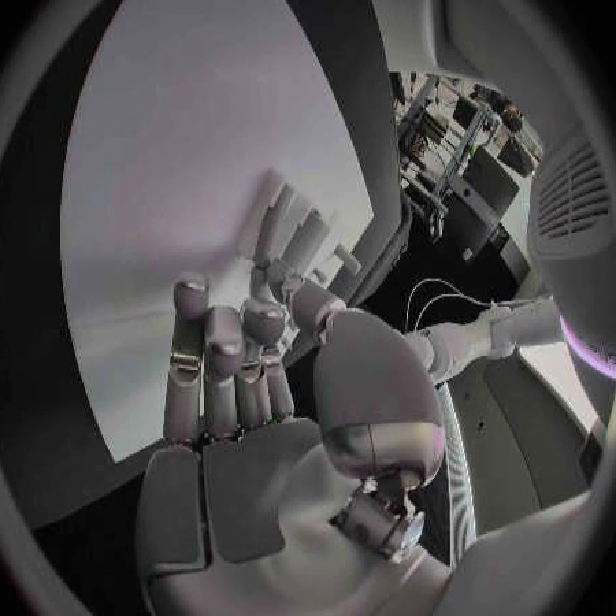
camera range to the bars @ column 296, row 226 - 149 mm.
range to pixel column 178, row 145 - 60 mm.
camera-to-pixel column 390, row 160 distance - 245 mm.
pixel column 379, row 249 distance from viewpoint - 623 mm.
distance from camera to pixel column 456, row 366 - 354 mm.
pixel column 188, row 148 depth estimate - 64 mm.
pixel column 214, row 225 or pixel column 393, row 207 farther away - Pixel column 393, row 207.
